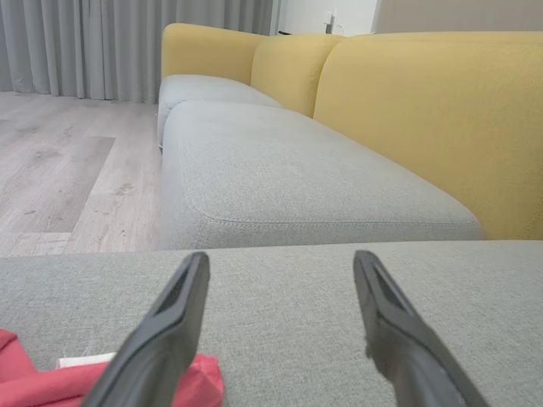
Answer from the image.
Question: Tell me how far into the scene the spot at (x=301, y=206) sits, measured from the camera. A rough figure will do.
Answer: About 57 cm

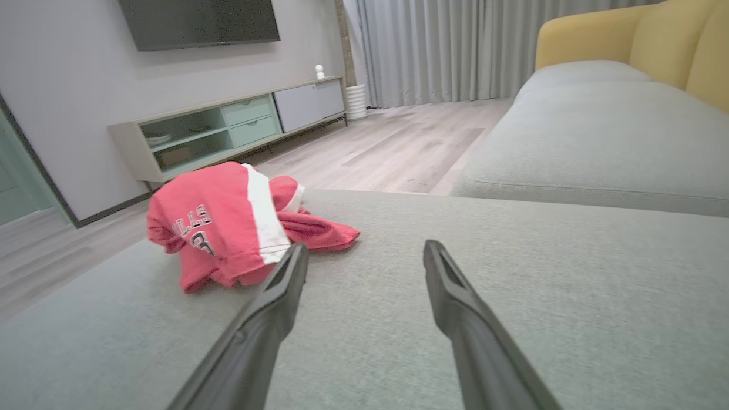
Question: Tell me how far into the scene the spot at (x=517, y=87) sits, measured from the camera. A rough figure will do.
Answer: About 312 cm

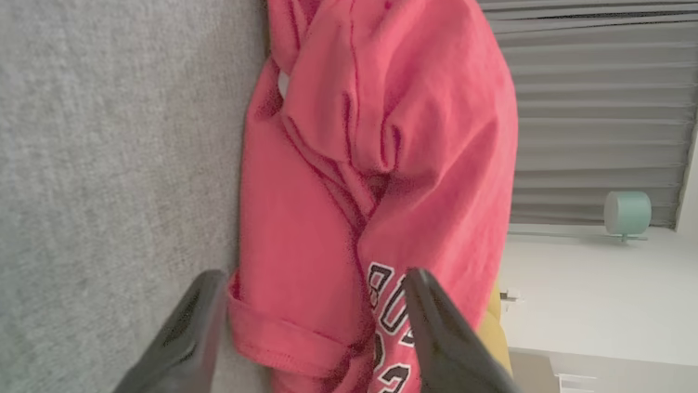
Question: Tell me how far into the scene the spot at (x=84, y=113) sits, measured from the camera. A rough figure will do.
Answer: About 14 cm

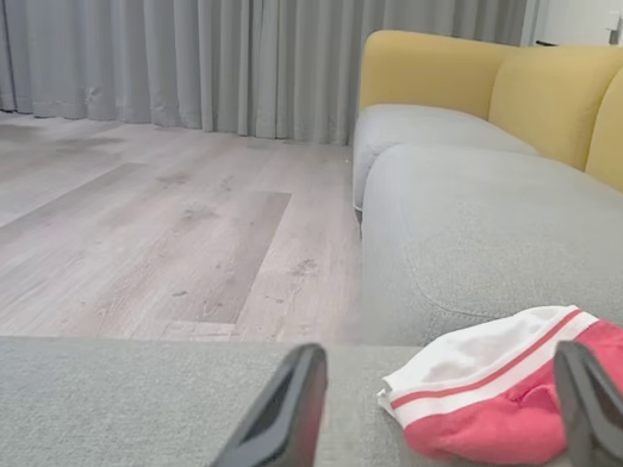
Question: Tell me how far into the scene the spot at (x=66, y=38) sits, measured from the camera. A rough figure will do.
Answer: About 362 cm

